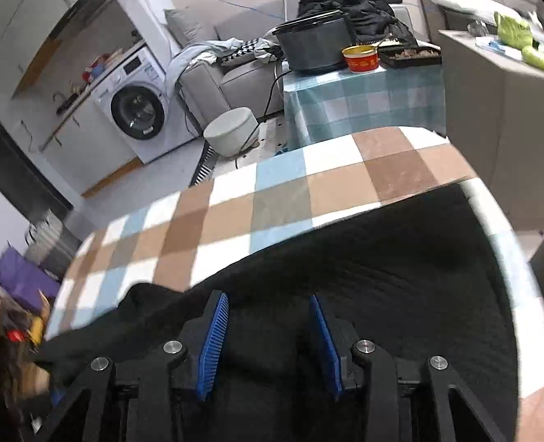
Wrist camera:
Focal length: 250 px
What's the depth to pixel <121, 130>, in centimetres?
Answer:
around 192.6 centimetres
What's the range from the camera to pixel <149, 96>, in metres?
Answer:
around 1.679 metres
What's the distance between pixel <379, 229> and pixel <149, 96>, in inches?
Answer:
around 82.5 inches
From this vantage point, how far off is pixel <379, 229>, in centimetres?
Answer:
around 17.3 centimetres
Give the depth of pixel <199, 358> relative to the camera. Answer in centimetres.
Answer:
around 7.3 centimetres
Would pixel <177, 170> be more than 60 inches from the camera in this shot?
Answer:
yes
